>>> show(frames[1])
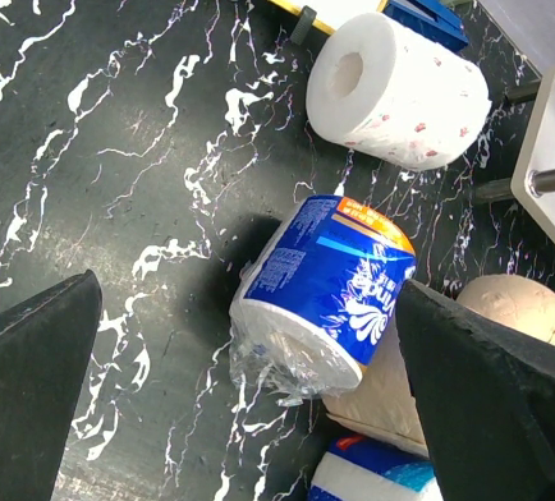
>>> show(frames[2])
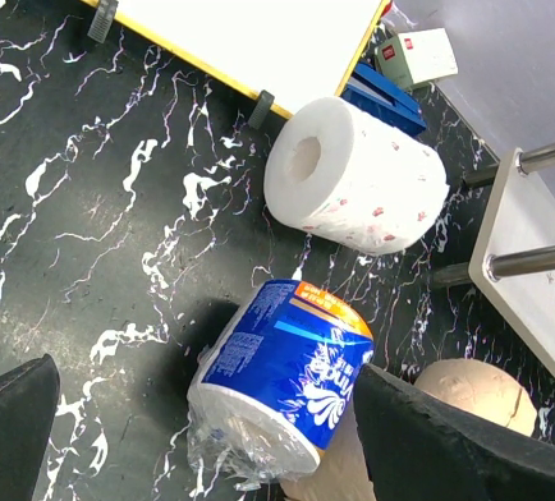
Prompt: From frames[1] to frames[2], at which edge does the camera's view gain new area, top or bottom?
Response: top

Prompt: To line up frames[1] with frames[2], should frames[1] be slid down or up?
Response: down

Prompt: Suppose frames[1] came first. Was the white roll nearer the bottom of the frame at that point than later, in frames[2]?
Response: no

